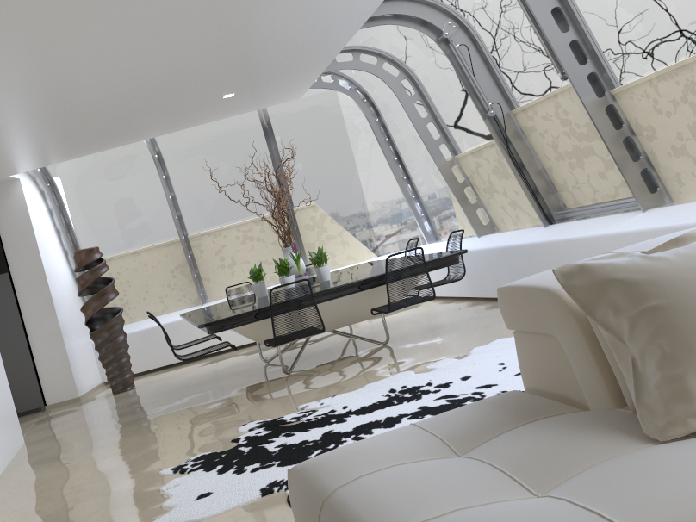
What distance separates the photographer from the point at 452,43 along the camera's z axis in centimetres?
737

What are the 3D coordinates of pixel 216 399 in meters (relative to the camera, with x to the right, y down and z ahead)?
(-1.22, 1.28, 7.08)

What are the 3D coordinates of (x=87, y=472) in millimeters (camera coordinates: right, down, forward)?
(-1862, 1511, 5432)

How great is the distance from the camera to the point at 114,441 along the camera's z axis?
6.32 meters

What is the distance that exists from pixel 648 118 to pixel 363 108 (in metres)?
4.91

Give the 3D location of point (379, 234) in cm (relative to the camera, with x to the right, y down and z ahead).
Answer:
(45, -38, 1108)

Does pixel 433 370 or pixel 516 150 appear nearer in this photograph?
pixel 433 370

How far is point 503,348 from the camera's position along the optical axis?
232 inches

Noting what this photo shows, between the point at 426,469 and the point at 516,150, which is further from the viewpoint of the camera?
the point at 516,150

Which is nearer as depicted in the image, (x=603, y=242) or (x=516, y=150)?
(x=603, y=242)

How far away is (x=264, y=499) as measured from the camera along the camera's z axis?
12.5ft

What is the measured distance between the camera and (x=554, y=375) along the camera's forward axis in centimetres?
258

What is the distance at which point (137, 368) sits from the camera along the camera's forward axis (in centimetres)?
1055

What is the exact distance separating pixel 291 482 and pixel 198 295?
27.8 feet

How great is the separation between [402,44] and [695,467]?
740 centimetres

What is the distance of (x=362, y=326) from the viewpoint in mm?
9572

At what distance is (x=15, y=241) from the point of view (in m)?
9.48

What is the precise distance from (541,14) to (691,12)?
1.22 metres

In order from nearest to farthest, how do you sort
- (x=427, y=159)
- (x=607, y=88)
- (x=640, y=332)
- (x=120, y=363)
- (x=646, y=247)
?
(x=640, y=332) → (x=646, y=247) → (x=607, y=88) → (x=120, y=363) → (x=427, y=159)

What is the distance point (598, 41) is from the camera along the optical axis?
6.05m

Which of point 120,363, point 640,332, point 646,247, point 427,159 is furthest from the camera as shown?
point 427,159

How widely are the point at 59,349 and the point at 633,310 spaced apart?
8.74m

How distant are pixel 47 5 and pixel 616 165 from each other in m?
4.67
